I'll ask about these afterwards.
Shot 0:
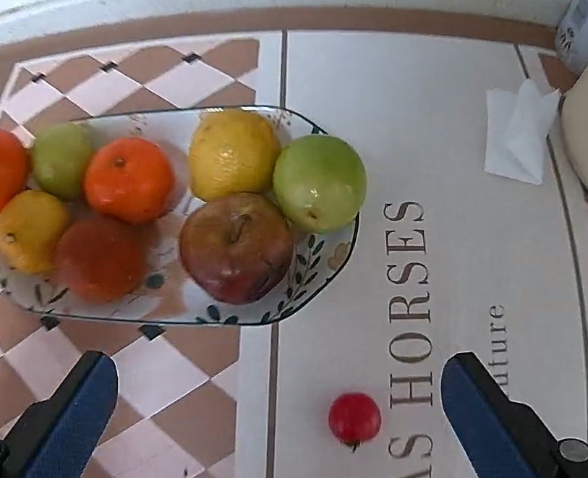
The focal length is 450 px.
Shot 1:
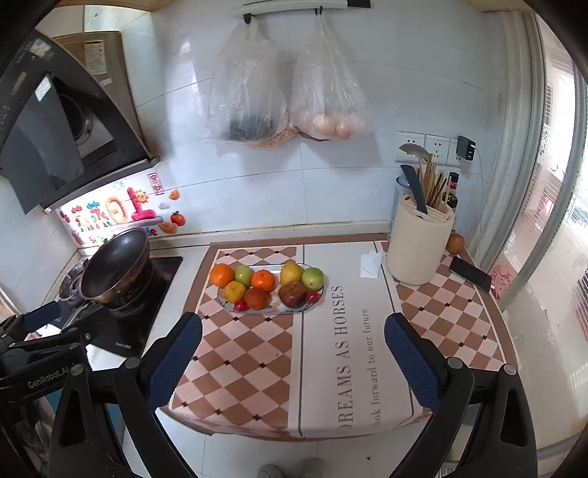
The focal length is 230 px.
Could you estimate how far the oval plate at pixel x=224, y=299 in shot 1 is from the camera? ~56.7 cm
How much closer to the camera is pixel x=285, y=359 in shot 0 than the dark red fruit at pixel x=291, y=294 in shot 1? 23.1 cm
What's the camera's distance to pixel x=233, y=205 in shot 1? ~69.4 cm
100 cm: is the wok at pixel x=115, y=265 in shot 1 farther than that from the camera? no
